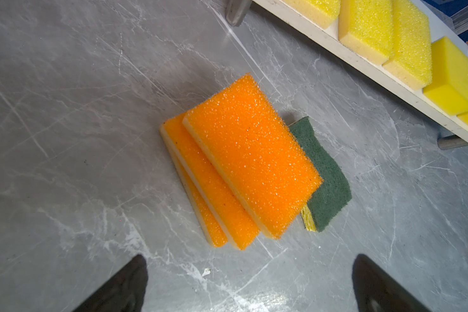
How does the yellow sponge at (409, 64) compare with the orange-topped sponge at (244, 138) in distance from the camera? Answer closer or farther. farther
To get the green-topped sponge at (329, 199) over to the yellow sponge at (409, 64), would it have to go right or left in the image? right
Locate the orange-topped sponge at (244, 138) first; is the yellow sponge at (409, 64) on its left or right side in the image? right
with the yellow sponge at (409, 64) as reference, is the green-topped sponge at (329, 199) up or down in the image down
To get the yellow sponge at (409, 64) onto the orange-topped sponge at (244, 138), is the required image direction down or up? down
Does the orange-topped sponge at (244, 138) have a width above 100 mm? nope
